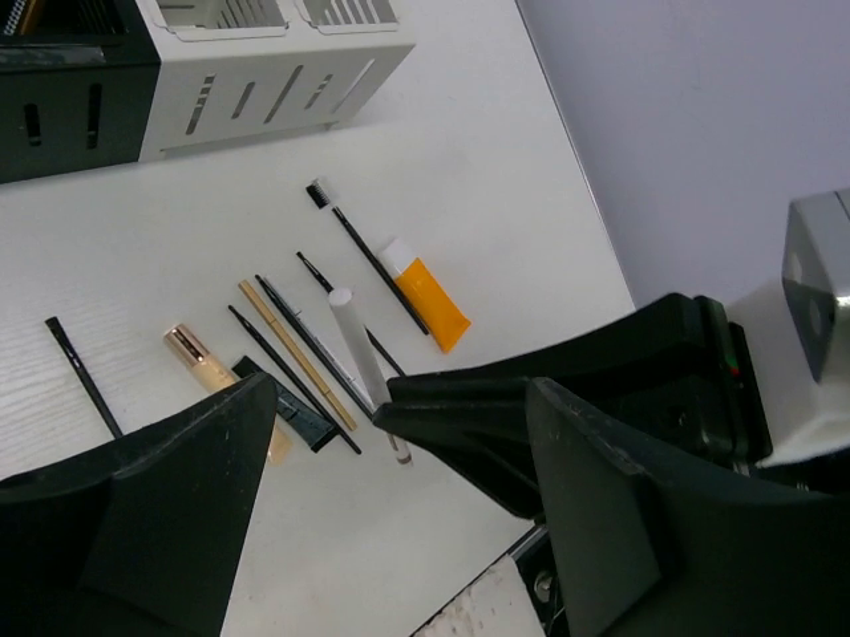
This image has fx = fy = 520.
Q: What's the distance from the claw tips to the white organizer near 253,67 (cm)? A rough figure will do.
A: 27
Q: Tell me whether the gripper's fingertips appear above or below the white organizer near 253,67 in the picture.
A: below
